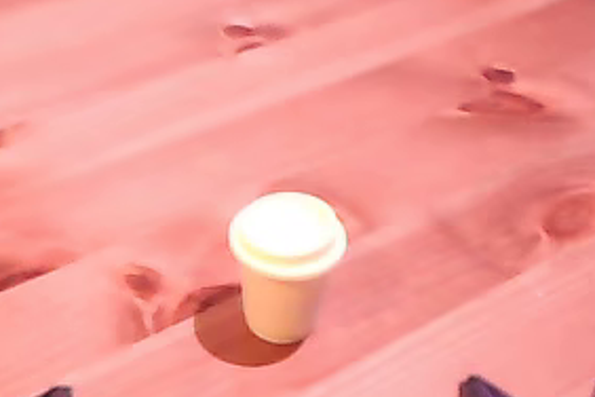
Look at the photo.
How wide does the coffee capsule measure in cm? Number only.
2.8

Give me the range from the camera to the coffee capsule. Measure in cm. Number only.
29.2

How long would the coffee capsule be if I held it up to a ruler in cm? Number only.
5.1

